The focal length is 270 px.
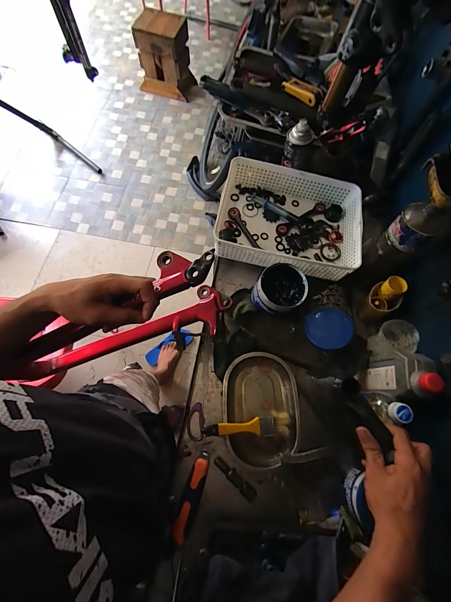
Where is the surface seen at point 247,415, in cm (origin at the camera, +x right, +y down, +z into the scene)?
(4.6, 23.7, 55.5)

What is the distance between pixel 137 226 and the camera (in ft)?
5.583

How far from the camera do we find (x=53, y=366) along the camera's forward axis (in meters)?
0.523

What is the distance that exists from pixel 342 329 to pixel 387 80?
30.43 inches

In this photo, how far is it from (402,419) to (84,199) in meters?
1.970

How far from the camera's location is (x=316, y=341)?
23.68 inches

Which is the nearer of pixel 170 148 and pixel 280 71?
pixel 280 71

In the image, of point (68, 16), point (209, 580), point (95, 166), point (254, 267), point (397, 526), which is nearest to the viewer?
point (397, 526)

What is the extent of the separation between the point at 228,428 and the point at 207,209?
1.514m

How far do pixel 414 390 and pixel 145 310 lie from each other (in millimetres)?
446

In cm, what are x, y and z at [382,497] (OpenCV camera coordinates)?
(19.8, 24.8, 33.7)

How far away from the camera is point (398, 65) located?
729 millimetres

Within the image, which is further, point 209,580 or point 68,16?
point 68,16

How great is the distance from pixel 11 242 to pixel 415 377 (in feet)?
6.748

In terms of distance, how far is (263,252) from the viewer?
572 millimetres

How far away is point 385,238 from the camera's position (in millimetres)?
538

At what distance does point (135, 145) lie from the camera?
1930 millimetres

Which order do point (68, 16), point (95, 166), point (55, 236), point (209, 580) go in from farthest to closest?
point (95, 166)
point (55, 236)
point (68, 16)
point (209, 580)

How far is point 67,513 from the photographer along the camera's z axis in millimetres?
212

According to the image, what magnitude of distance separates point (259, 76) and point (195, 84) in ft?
5.793

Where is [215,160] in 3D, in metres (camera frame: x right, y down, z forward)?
(-0.068, -1.000, 1.905)

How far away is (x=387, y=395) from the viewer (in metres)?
0.476

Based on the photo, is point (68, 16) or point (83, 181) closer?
point (68, 16)
